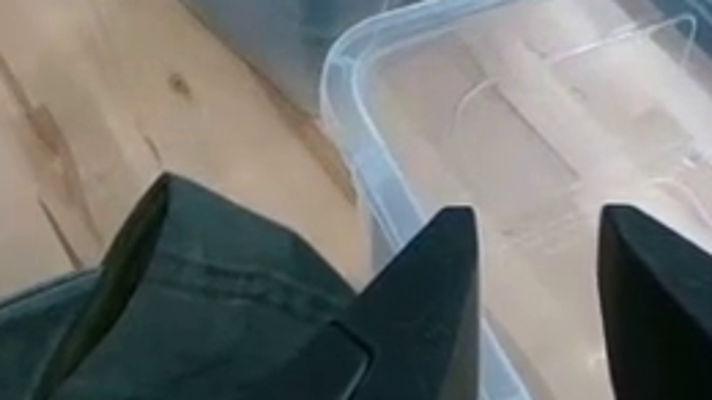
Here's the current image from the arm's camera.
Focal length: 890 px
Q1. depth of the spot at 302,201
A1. Around 440 mm.

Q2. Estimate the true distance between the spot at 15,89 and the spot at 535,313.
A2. Straight line: 277 mm.

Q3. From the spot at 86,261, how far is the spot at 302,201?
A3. I get 99 mm.

